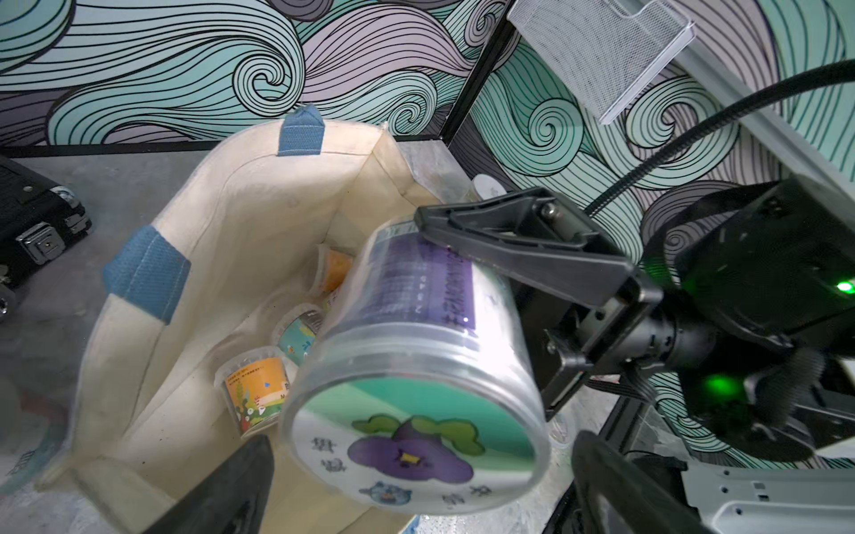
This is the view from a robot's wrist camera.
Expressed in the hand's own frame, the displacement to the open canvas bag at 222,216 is 15cm left, 2cm up and 16cm forward.
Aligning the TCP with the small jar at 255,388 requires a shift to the left.
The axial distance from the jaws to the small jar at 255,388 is 17cm.
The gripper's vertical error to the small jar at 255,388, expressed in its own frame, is 16cm down.
